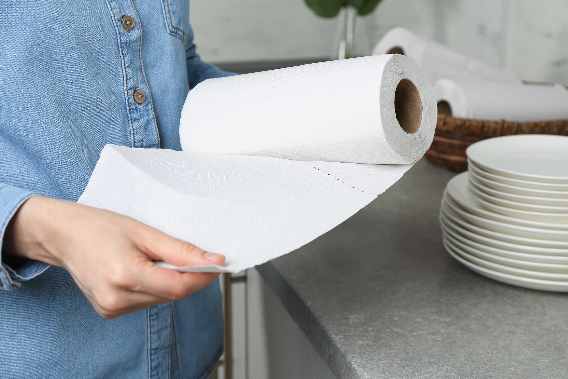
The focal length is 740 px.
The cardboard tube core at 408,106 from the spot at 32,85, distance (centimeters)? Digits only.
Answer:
27.4
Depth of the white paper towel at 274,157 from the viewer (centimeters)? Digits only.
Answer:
55.6
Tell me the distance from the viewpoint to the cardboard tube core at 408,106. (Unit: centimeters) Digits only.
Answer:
55.3
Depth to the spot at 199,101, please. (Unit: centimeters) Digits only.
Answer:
57.9
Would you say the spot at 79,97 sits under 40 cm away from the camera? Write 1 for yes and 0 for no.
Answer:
0
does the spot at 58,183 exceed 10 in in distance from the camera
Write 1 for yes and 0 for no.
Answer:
1
